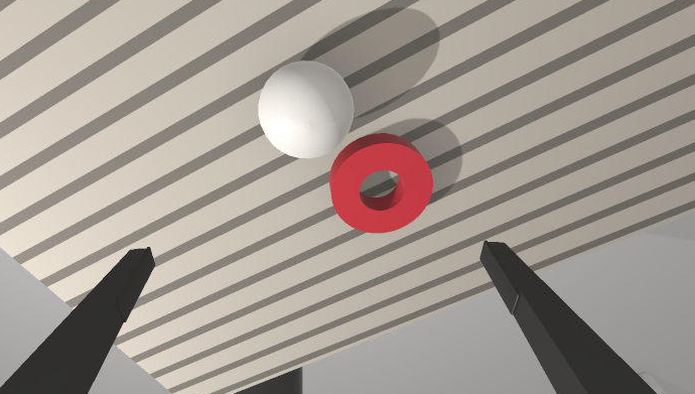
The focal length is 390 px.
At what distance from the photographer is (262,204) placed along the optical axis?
28.9 centimetres

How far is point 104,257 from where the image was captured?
296mm

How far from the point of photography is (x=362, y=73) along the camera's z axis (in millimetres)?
250

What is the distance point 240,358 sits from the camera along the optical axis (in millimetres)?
368

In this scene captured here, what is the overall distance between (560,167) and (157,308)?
347mm

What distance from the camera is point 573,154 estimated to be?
0.980 feet

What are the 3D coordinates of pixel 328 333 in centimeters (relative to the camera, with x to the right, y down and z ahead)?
(-1.9, 12.7, 36.4)

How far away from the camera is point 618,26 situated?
256 millimetres

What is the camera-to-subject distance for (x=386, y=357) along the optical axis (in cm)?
172.7

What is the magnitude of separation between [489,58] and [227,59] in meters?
0.167

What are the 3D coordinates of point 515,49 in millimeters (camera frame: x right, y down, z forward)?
(106, -94, 255)

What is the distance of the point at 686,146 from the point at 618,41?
10.8 cm

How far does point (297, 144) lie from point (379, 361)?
5.600 feet

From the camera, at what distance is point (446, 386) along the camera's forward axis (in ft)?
6.136

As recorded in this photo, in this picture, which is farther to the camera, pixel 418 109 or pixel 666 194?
pixel 666 194

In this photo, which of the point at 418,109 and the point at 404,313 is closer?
the point at 418,109
